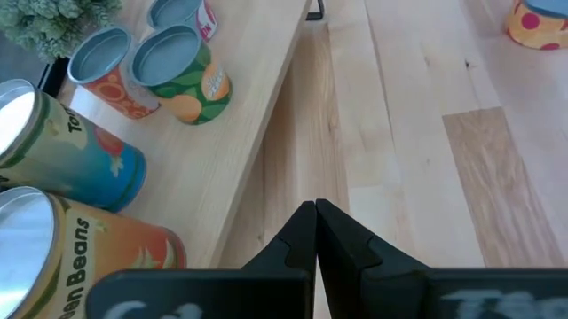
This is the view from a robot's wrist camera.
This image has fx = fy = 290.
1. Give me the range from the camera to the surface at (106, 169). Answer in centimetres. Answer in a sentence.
The z-distance from the camera to the surface at (106, 169) is 21.7 cm.
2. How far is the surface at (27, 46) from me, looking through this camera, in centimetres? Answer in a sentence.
In camera coordinates, the surface at (27, 46) has a depth of 36.0 cm.
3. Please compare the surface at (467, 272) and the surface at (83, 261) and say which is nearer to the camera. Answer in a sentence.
Of the surface at (467, 272) and the surface at (83, 261), the lower depth value goes to the surface at (467, 272).
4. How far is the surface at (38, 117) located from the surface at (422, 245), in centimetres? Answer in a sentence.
In the real scene, the surface at (38, 117) and the surface at (422, 245) are separated by 26.8 cm, point to point.
